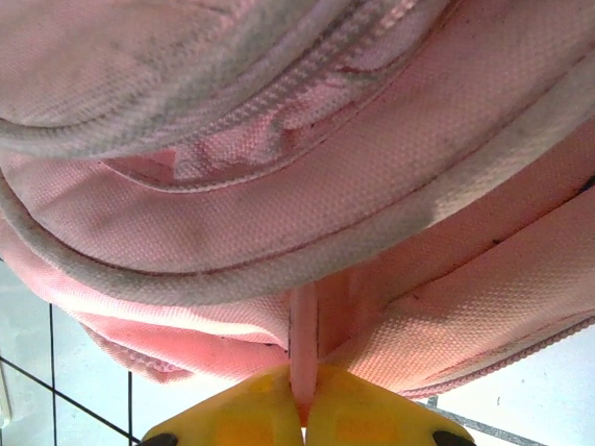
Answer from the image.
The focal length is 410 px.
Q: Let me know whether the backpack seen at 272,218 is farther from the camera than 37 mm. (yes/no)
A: Yes
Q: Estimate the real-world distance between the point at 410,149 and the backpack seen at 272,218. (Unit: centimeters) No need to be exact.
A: 3 cm
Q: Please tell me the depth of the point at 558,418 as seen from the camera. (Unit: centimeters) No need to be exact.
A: 15 cm
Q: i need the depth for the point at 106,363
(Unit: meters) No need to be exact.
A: 0.29 m
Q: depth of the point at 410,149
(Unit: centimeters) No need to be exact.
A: 7 cm
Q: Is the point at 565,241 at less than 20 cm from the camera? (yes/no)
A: Yes
